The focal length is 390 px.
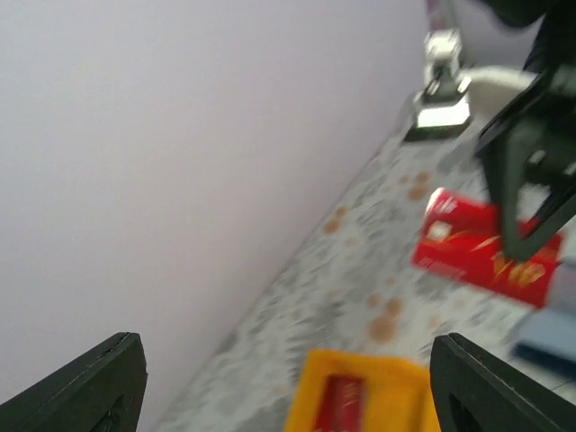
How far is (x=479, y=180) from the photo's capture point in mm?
680

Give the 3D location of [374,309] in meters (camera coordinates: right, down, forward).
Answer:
(0.138, 0.149, 0.624)

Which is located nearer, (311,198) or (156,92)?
(156,92)

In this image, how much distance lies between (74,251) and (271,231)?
1.136ft

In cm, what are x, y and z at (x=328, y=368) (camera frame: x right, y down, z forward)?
(5.6, 21.1, 54.0)

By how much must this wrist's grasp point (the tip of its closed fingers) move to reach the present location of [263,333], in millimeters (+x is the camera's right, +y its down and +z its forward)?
(-46, 182, 621)

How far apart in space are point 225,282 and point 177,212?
0.555 ft

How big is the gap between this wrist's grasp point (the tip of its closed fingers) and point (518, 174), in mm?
207

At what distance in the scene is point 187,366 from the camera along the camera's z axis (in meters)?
0.72

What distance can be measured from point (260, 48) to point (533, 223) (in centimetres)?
53.8

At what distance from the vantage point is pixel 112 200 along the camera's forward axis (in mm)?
569

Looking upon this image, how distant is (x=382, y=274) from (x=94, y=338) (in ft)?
1.56

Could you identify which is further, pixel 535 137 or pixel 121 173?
pixel 121 173

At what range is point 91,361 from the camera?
0.08 metres

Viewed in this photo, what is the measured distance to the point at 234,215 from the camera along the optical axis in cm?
70.4

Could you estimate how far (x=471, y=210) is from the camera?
253 millimetres

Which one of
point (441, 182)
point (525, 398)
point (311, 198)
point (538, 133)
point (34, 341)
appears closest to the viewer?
point (525, 398)

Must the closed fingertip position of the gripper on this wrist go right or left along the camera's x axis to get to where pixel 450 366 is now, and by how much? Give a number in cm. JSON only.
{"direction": "right", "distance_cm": 3.5}

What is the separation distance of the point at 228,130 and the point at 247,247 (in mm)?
219

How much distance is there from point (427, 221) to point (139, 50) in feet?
1.57

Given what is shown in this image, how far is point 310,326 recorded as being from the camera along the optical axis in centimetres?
67.0

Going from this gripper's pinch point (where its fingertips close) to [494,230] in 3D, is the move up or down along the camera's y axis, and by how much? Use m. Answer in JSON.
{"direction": "up", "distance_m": 0.025}

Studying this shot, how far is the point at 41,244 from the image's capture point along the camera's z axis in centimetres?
52.6

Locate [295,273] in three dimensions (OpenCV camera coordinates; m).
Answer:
(0.014, 0.113, 0.771)

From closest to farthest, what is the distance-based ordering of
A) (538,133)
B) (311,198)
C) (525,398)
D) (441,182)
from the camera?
(525,398) → (538,133) → (441,182) → (311,198)

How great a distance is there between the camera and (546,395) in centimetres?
6.2

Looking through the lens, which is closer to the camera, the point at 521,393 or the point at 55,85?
the point at 521,393
